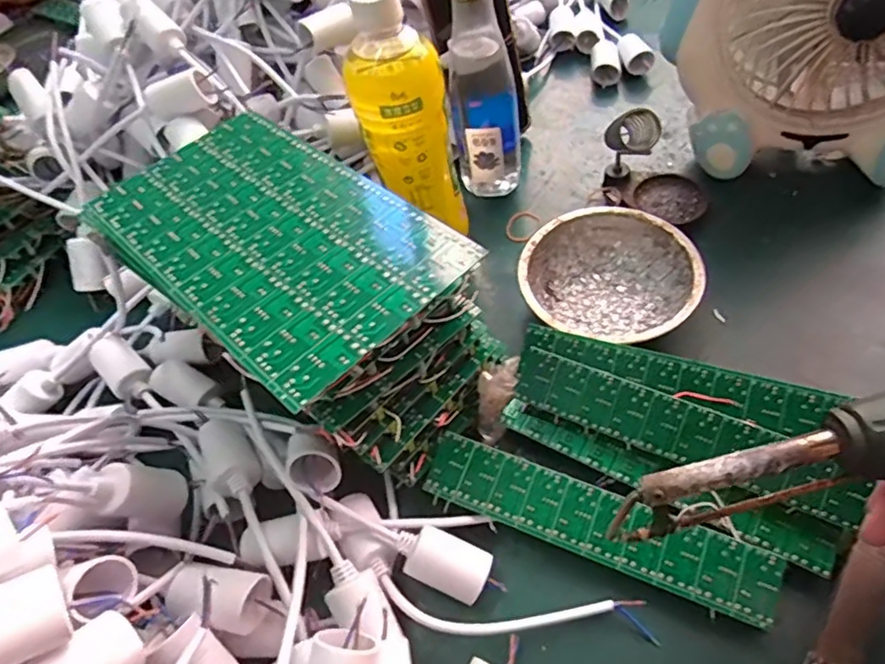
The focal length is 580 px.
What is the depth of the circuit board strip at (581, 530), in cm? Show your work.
Edge pixels: (429, 459), (780, 594)
Real size ≈ 21.9 cm
Apparent size = √((780 - 429)² + (594 - 459)²) = 376 px
Depth = focal length × real size / apparent size = 580 × 21.9 / 376 = 33.8 cm
